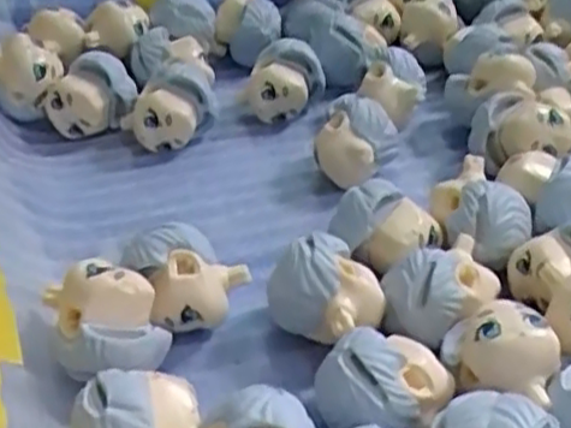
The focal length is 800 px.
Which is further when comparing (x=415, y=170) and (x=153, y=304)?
(x=415, y=170)

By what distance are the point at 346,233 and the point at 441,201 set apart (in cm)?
3.1

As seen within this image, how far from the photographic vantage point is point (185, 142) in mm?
250

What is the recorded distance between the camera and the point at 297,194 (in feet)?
0.769

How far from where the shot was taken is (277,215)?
22.5cm

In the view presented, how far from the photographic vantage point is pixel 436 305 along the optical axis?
17.7 centimetres

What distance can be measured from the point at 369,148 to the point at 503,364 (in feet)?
0.276

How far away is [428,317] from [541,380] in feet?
0.093

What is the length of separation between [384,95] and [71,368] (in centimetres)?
13.3

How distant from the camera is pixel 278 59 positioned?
0.260m

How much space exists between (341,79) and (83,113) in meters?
0.087

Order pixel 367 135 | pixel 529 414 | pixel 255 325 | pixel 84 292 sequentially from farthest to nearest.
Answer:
pixel 367 135 > pixel 255 325 > pixel 84 292 > pixel 529 414

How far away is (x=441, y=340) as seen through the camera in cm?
17.7

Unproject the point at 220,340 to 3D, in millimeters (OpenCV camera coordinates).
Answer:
(-15, 30, 190)

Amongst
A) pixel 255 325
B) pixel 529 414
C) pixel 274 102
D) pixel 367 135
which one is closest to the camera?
pixel 529 414

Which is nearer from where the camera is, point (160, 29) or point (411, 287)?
point (411, 287)

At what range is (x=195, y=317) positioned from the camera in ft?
0.600

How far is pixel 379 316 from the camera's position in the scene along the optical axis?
18.1cm

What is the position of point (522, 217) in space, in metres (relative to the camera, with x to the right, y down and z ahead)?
(0.059, 0.001, 0.199)

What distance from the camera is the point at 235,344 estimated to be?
18.9 centimetres

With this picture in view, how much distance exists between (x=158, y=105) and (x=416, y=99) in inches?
3.22

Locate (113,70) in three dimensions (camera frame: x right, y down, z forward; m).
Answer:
(-0.053, -0.045, 0.247)

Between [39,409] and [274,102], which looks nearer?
[39,409]
